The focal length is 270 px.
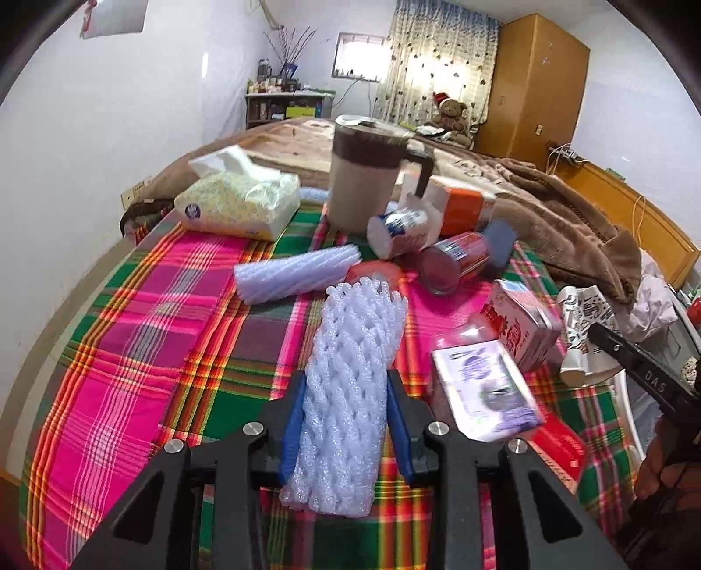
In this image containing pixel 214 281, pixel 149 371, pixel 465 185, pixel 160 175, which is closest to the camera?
pixel 149 371

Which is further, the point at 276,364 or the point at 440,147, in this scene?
the point at 440,147

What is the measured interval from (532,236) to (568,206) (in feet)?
2.46

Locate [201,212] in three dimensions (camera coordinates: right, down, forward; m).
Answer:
(-0.164, -0.106, 0.258)

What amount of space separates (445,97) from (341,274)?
2660mm

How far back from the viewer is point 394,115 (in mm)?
2020

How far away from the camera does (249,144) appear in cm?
70.9

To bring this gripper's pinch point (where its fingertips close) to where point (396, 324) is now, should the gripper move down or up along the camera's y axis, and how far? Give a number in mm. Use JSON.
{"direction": "up", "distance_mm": 27}

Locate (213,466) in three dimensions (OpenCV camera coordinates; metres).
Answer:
(-0.039, 0.046, 0.061)

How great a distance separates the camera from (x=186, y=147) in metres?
1.24

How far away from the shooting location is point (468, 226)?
34.8 centimetres

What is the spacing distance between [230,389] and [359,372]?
0.10 metres

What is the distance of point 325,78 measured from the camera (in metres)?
1.85

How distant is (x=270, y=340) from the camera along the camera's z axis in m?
0.19

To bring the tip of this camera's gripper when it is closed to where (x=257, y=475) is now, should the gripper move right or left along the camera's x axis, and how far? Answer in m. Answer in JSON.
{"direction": "left", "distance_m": 0.025}

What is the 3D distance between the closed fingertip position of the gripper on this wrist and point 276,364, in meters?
0.07

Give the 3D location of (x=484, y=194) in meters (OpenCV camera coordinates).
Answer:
(0.203, -0.167, 0.335)

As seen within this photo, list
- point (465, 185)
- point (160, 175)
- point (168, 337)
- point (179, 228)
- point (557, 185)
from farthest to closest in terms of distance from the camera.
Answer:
point (557, 185) > point (160, 175) > point (465, 185) > point (179, 228) > point (168, 337)

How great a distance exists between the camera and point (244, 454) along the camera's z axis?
2.48 inches

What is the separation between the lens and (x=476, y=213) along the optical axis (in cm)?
34.1

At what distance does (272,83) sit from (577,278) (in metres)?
2.58

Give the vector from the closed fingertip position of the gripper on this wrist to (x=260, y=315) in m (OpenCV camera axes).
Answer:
(-0.069, -0.028, 0.078)

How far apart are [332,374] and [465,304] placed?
0.646 ft

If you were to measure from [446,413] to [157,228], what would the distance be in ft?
1.26

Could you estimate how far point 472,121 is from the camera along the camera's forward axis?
6.192 feet

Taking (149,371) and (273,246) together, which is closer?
(149,371)
